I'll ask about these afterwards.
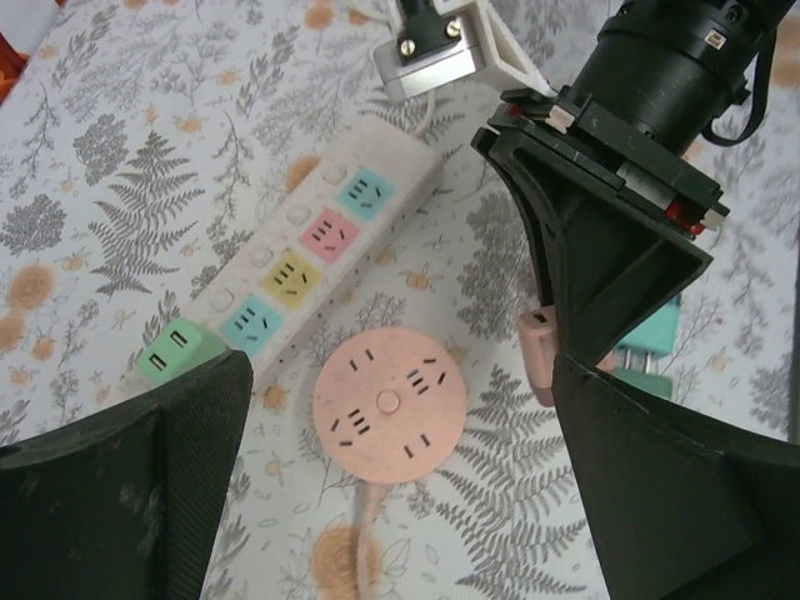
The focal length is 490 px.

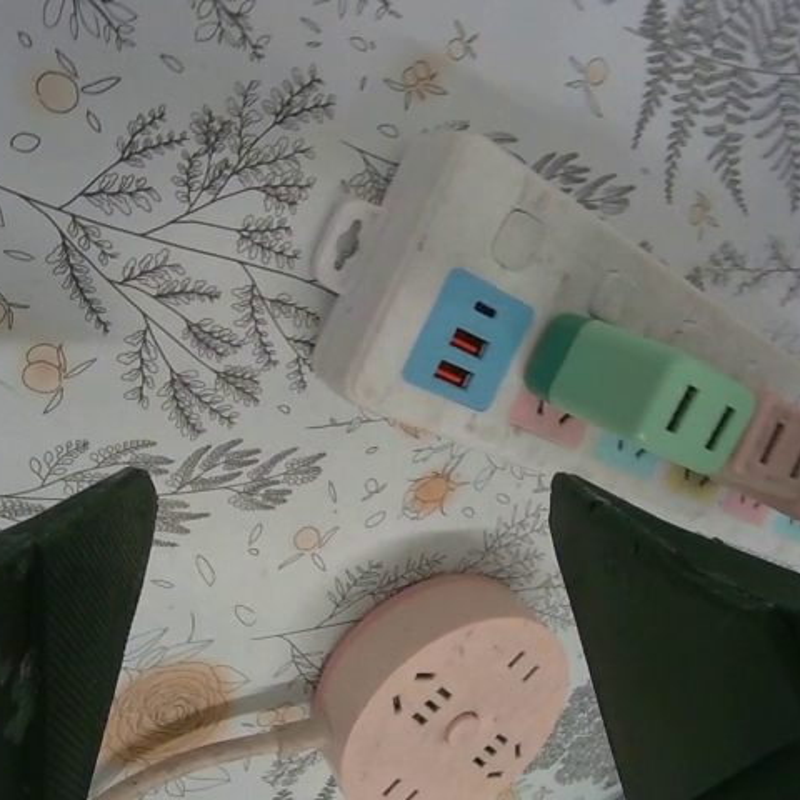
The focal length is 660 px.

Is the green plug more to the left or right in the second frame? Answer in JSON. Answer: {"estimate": "right"}
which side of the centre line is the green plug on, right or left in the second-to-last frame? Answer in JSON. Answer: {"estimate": "left"}
